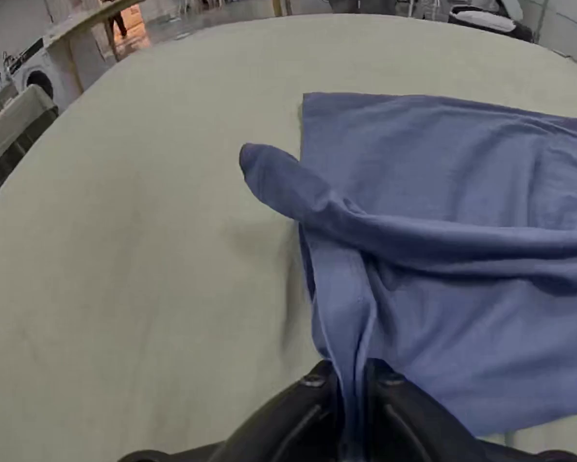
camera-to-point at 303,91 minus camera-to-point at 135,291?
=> by 13.2 centimeters
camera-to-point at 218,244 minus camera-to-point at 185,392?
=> by 5.7 centimeters
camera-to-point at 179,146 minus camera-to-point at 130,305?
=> by 11.1 centimeters
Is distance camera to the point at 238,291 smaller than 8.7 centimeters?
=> No.
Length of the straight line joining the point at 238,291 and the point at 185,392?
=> It comes to 7.0 centimeters.
